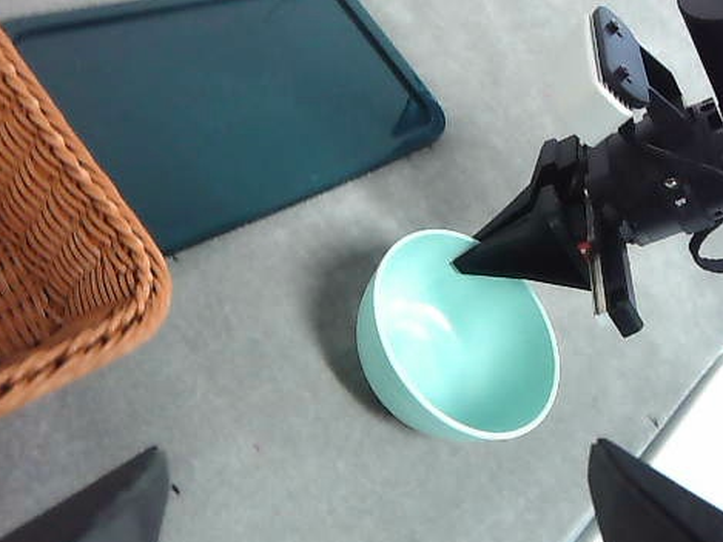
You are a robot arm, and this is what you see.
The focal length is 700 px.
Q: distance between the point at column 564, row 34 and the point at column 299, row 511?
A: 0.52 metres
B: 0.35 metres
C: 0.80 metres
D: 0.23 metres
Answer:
A
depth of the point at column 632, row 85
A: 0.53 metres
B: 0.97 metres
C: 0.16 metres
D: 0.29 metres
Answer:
D
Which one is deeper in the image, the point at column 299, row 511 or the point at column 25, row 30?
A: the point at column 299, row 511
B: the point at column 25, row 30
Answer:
B
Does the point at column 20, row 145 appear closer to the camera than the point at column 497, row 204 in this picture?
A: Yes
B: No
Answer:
A
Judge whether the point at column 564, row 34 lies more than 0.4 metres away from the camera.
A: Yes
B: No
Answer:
A
